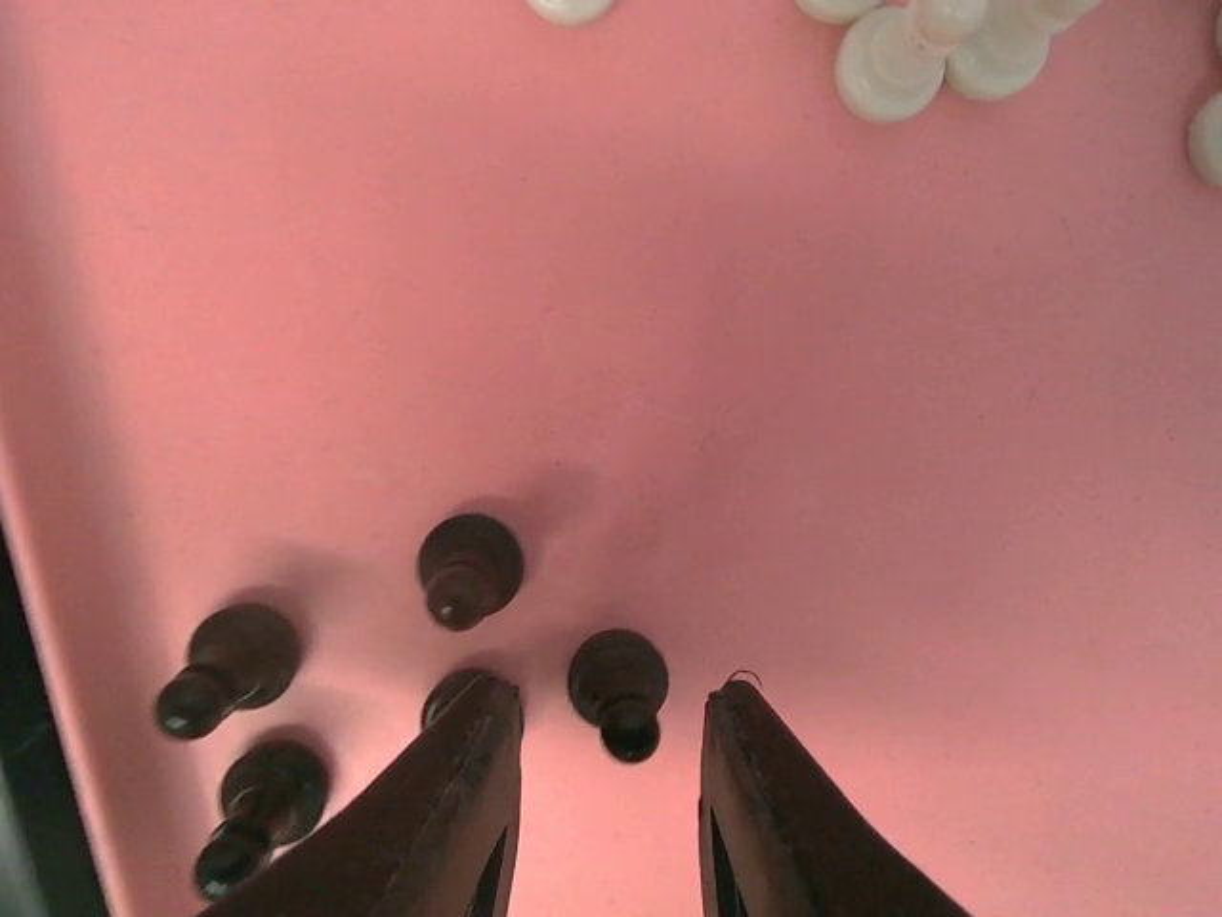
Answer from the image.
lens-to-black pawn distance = 11 cm
